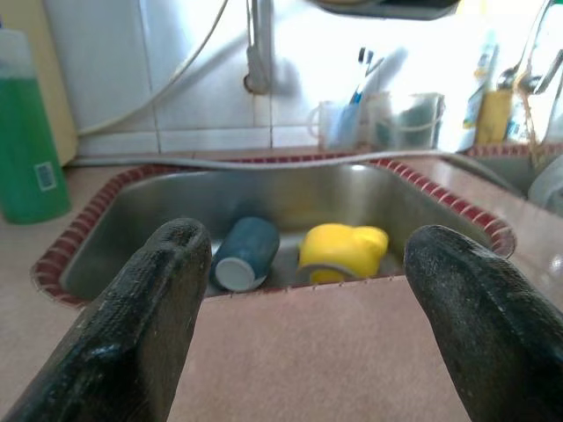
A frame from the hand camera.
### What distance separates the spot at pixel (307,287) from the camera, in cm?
24.7 cm or so.

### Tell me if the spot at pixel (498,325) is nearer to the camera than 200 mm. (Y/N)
Y.

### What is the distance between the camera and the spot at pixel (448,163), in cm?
It's roughly 57.1 cm from the lens.

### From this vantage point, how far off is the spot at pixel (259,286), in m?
Looks like 0.495 m.

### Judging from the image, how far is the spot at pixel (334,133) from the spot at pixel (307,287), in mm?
372 mm

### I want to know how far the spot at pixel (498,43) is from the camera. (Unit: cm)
The depth is 61.9 cm.

